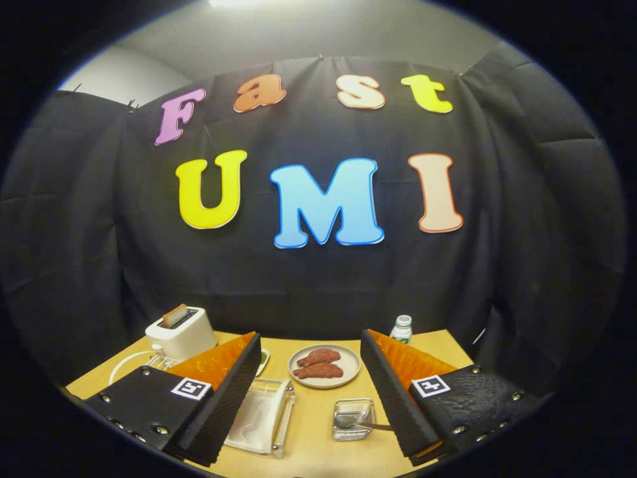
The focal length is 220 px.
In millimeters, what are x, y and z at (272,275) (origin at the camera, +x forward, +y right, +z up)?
(694, -151, -136)

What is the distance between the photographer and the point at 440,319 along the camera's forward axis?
66.8cm

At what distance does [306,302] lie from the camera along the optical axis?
69.4 centimetres

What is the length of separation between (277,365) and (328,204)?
58.1cm

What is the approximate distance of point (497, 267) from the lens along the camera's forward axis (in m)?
0.631

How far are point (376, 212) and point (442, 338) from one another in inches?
21.82

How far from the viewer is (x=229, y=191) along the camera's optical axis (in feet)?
2.247

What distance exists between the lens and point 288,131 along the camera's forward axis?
25.87 inches

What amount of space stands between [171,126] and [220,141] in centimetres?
32.2

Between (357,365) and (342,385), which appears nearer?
(342,385)

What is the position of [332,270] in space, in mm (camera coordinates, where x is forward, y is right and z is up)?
(679, 45, -114)

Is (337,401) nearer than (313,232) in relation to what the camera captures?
Yes

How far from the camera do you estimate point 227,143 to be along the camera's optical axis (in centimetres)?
67.6

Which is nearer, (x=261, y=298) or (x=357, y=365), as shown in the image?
(x=357, y=365)

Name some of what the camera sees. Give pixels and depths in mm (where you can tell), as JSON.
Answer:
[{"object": "dish rack", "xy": [261, 417]}, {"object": "basket", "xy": [353, 419]}, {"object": "plate", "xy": [324, 365], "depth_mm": 510}]

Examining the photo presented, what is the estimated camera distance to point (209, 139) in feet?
2.224

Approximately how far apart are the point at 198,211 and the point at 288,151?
1.306ft

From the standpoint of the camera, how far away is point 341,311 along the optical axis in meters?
0.688
